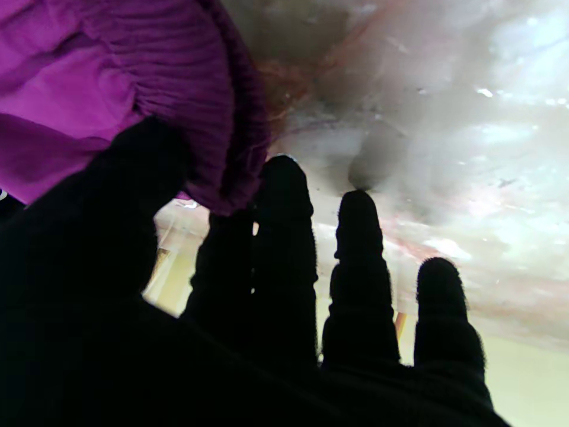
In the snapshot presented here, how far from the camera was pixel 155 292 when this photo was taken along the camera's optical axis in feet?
1.903

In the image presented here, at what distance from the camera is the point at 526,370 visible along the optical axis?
38.4cm

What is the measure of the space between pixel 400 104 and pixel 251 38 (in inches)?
1.95

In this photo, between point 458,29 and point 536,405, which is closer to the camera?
point 458,29

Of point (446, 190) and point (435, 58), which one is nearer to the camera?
point (435, 58)

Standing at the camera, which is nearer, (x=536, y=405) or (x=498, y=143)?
(x=498, y=143)

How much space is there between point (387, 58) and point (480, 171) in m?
0.060

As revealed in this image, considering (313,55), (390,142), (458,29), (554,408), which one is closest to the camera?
(458,29)

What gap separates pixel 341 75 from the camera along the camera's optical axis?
98 mm

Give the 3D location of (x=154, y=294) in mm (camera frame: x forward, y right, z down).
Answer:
(579, -236, 146)

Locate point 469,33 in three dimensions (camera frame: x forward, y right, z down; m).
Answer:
(0.073, 0.042, -0.041)

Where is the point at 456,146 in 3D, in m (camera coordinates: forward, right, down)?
(0.111, 0.058, -0.023)

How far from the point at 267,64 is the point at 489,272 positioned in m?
0.201

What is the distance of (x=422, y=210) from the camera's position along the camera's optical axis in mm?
165

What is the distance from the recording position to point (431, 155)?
0.119m

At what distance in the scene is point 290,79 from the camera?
10.5 cm

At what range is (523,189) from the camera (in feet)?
0.397

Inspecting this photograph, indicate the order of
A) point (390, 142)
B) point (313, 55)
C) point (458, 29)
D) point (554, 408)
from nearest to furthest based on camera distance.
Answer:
point (458, 29), point (313, 55), point (390, 142), point (554, 408)

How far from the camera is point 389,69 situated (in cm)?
9.0

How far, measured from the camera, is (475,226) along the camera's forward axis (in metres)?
0.162

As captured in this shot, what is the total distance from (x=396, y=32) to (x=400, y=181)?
0.076m

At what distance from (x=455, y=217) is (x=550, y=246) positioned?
4.5cm

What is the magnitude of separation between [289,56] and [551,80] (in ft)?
0.219
